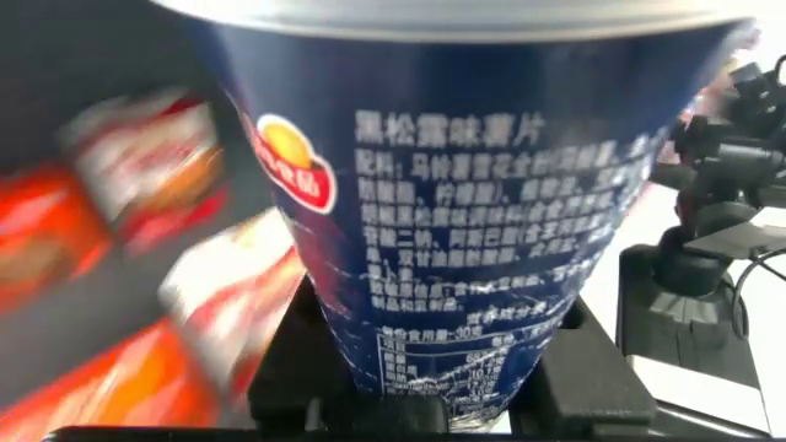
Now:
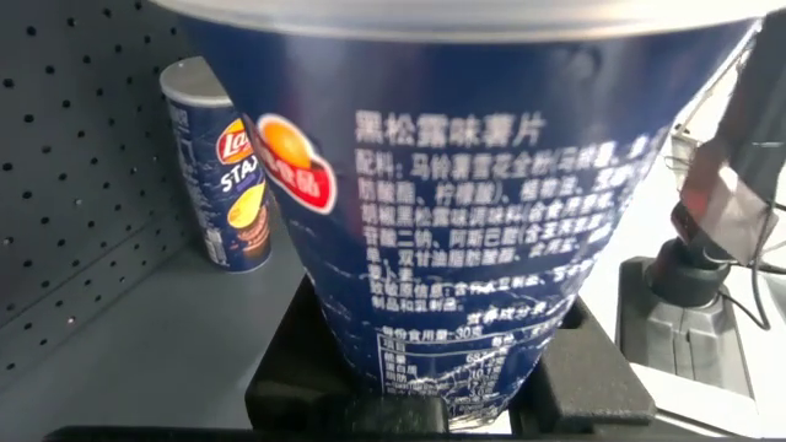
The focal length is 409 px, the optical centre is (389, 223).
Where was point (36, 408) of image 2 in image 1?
[241, 200]
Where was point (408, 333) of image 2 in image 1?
on the gripper
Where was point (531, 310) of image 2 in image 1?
on the gripper
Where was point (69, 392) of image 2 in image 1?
[257, 198]
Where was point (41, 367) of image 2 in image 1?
[243, 184]
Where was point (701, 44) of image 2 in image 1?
on the gripper
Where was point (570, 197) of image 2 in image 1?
on the gripper
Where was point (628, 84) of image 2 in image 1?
on the gripper
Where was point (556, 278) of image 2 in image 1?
on the gripper
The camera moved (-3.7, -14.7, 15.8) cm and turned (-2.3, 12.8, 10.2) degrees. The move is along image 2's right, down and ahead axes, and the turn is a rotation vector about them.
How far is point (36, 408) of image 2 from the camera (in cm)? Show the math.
In image 1: (241, 200)
Lens distortion: small
Corrected for the turn = (241, 200) rotated by (2.3, -12.8, -10.2) degrees = (123, 218)
Parallax in y = 218 - 408 = -190 px
Pixels from centre = 218 - 223 = -5 px
Depth = (focal length * move down - pixels from centre * move ahead) / parallax = (409 * (-14.7) - (-5) * 15.8) / (-190) = (-6012.3 - (-79)) / (-190) = -5933.3 / (-190) = 31.2 cm
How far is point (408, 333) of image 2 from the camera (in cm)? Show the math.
In image 1: it moves with the camera, so can't triangulate
Estimated depth: about 5.8 cm
